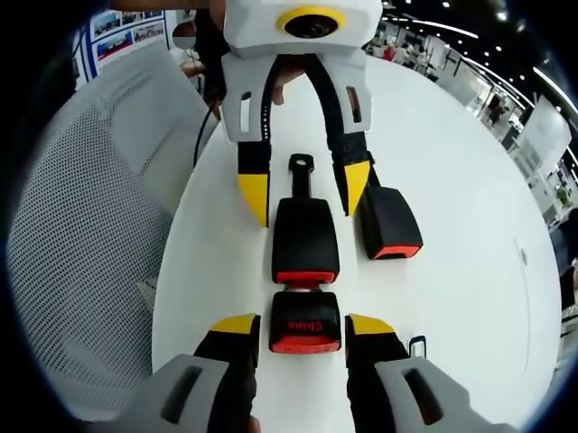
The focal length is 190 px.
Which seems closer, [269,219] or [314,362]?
[314,362]

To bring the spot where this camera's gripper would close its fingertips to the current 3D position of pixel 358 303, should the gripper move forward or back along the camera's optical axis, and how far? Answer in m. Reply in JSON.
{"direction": "forward", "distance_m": 0.028}

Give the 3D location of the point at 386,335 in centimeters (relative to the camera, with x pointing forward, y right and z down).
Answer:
(7.6, 4.6, 5.6)

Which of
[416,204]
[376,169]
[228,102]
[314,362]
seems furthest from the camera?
[376,169]

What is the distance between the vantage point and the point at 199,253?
0.558 ft

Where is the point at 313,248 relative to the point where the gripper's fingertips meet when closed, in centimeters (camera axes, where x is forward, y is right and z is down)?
(1.8, 1.0, -4.2)

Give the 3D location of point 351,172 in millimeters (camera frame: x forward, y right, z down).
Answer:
(140, 44, -39)

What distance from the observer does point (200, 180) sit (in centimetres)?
21.6

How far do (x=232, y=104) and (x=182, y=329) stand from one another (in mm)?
188

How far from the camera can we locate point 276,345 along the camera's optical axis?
0.361 feet

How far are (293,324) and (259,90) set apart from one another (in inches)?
6.17

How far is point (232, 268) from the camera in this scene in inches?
6.50

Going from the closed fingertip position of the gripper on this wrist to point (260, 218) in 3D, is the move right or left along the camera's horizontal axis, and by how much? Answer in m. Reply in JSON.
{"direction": "left", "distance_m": 0.033}

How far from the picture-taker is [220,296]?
151 millimetres

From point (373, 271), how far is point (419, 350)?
9.8 cm

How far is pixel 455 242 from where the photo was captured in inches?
7.42

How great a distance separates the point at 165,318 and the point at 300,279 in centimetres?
13.5

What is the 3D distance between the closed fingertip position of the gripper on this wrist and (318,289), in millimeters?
24

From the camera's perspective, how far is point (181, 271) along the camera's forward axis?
159mm

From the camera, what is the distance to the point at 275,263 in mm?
137

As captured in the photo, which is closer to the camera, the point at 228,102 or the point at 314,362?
the point at 228,102

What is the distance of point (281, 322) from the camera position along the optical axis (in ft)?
0.38

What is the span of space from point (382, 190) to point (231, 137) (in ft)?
0.50

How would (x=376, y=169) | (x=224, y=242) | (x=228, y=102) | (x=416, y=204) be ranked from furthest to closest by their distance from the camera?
(x=376, y=169)
(x=416, y=204)
(x=224, y=242)
(x=228, y=102)

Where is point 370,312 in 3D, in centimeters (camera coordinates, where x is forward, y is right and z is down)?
(14.9, 6.8, 8.1)

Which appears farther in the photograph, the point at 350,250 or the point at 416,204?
the point at 416,204

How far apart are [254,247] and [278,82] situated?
0.499ft
